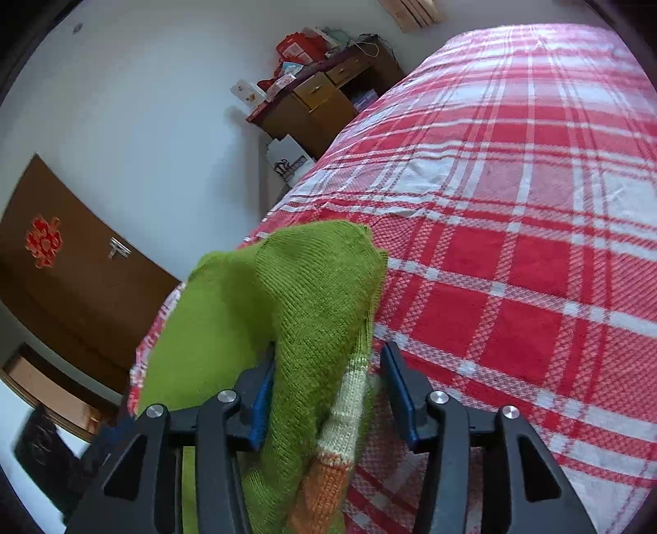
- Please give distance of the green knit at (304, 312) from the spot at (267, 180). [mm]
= 1733
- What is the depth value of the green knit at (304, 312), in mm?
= 96
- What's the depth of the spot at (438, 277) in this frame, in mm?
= 115
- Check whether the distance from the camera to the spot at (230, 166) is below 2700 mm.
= yes
